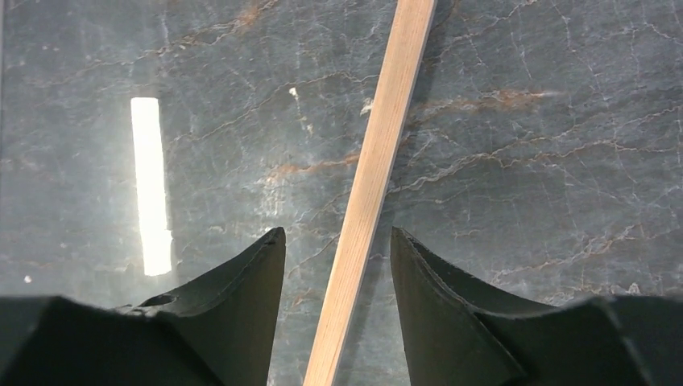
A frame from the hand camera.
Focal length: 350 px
(1) For the spot at <453, 30> and the spot at <109, 303>, which is farther from the camera?
A. the spot at <453, 30> B. the spot at <109, 303>
Solution: B
(2) please estimate depth for the spot at <282, 303>
A. 7.9cm B. 13.8cm C. 23.9cm D. 41.6cm
Solution: C
(3) What is the depth value of the spot at <256, 119>?
A. 41.1cm B. 22.6cm
Solution: B
(4) From the spot at <109, 303>, how far is the spot at <274, 18>?
A. 8.0cm B. 4.5cm C. 25.4cm D. 14.3cm
Solution: C
(5) Give me the difference in range between the spot at <198, 250> and the spot at <567, 125>, the first being farther.
A. 6.8cm B. 14.7cm
Solution: A
(6) I want to know how far the spot at <274, 18> is from the camera.
A. 10.7cm B. 21.4cm
Solution: B
